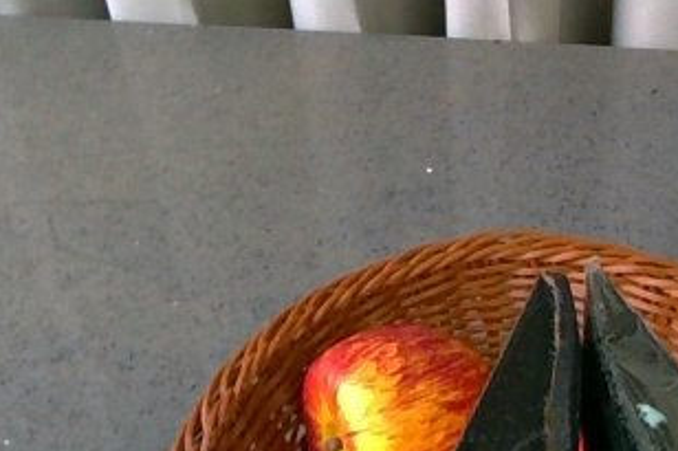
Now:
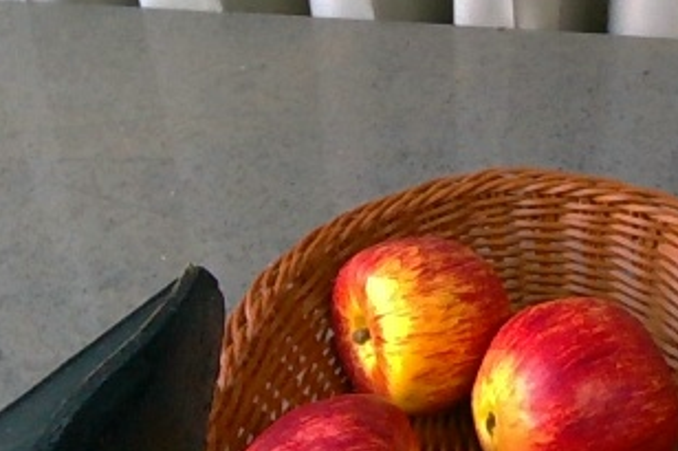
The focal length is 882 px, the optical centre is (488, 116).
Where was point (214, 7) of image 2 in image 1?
[189, 20]
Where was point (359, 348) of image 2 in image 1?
out of view
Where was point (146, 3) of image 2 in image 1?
[116, 16]
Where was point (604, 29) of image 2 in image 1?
[608, 41]
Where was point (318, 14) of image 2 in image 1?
[300, 26]
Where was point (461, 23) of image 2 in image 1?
[454, 35]
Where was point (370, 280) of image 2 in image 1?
[343, 388]
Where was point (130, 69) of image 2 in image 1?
[97, 93]
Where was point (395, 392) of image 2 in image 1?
out of view
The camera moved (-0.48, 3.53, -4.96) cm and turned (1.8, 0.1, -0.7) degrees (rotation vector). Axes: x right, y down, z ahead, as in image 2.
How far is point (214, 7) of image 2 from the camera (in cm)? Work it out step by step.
Match in image 1: (189, 20)
Lens distortion: small
Corrected for the turn = (189, 20) rotated by (-1.8, -0.1, 0.7) degrees = (189, 44)
Parallax in y = 44 - 7 = 37 px
Pixels from centre = 44 - 116 = -72 px
Depth = (focal length * move down - pixels from centre * move ahead) / parallax = (882 * 3.53 - (-72) * (-4.96)) / 37 = (3113.46 - 357.12) / 37 = 2756.34 / 37 = 74.5 cm
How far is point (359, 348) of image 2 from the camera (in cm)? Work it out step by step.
Match in image 1: out of view, so can't triangulate
Depth by eye ~ 34.8 cm
